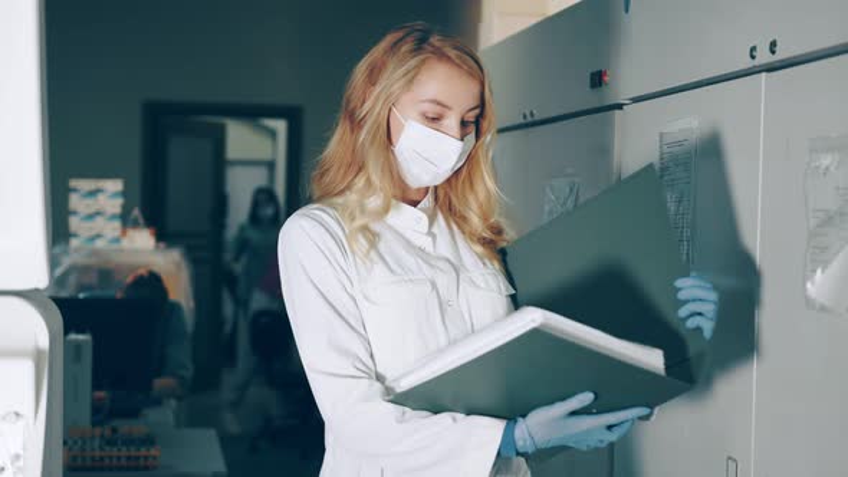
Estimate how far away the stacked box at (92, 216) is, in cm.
513.7
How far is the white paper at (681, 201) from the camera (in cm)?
182.2
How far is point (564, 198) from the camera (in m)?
2.41
